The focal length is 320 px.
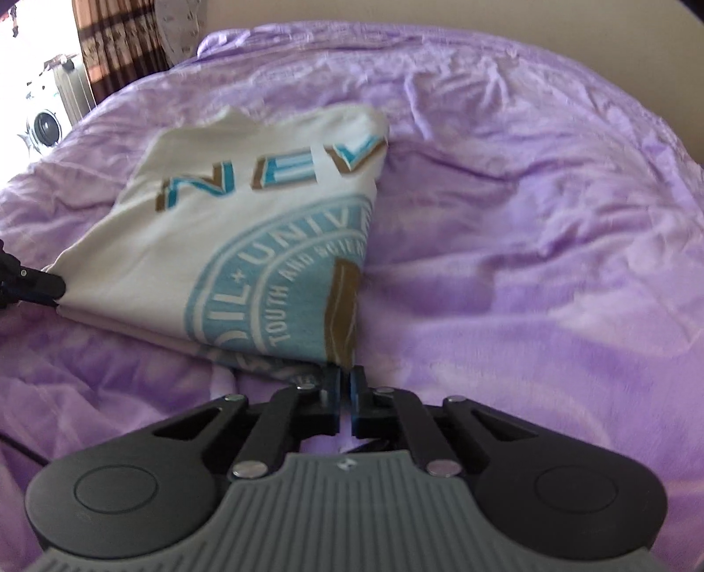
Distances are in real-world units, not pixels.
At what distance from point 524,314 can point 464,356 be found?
4.2 cm

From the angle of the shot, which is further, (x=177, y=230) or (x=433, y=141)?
(x=433, y=141)

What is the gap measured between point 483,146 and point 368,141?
169mm

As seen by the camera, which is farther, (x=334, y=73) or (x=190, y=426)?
(x=334, y=73)

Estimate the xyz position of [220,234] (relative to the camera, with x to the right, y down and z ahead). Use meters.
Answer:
(-0.084, -0.041, 0.207)

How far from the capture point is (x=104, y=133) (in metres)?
0.37

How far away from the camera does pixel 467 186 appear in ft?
0.92

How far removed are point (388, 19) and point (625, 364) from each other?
199.4cm

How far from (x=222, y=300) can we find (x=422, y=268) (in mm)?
119

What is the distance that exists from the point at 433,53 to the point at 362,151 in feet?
2.18

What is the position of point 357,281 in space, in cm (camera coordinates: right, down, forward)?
(0.6, -0.8, 19.0)

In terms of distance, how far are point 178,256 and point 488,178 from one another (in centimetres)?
28.3

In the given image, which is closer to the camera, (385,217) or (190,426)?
(190,426)

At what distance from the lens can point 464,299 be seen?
0.581 feet

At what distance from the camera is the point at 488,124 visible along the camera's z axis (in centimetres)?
39.2

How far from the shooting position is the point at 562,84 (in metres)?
0.51

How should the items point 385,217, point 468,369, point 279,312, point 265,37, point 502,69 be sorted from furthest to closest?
1. point 265,37
2. point 502,69
3. point 385,217
4. point 279,312
5. point 468,369

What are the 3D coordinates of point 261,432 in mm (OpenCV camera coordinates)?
(-19, 31, 70)

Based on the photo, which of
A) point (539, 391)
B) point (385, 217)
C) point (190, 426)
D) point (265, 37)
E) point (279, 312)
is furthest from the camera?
point (265, 37)

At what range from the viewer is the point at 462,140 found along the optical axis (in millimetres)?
358

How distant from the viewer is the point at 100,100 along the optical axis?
3.535 feet

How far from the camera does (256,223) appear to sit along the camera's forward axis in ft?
0.70

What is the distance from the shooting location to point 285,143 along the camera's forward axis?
319 millimetres
